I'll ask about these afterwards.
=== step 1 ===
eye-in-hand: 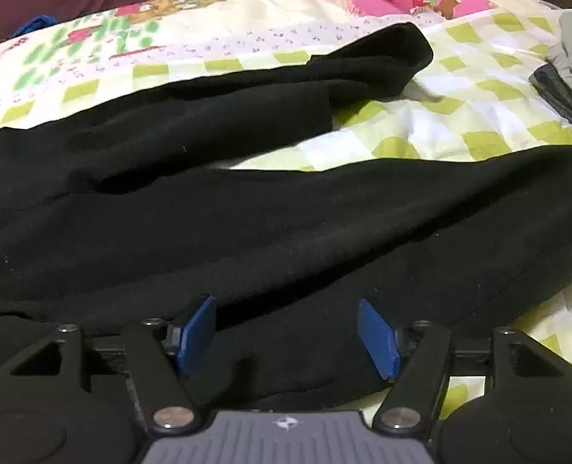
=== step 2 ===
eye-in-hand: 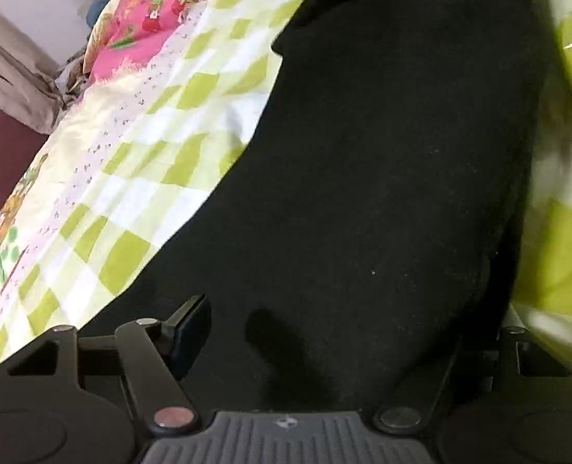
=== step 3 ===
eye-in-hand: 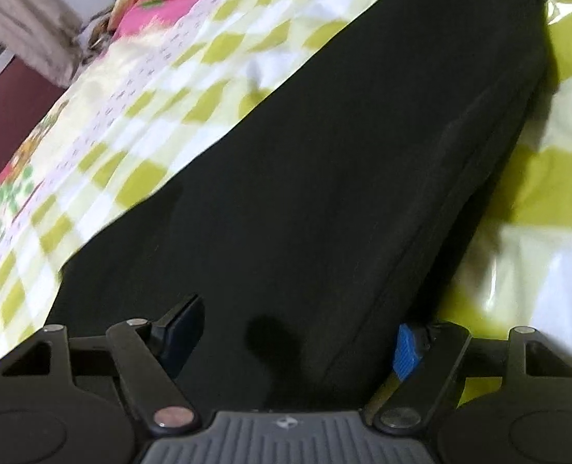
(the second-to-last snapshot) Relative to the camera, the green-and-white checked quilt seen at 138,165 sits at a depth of 42.9 cm.
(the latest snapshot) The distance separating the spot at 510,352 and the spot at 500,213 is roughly 9.0 cm.
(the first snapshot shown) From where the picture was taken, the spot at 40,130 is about 36.2 cm away.
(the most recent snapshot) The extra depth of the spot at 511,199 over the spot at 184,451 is 9.8 cm.
